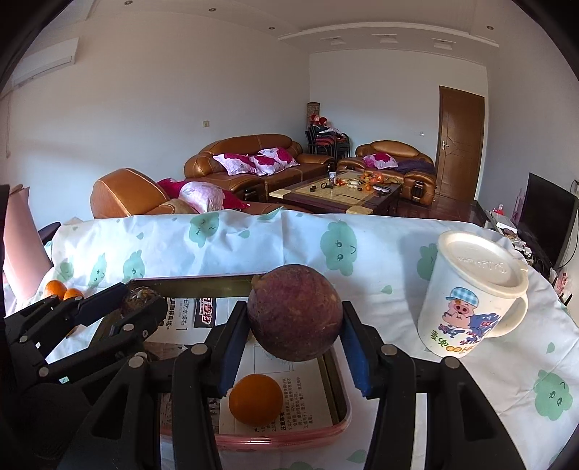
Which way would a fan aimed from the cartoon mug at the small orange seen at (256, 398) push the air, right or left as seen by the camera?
Left

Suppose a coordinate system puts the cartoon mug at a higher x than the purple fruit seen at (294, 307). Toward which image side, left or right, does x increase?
Right

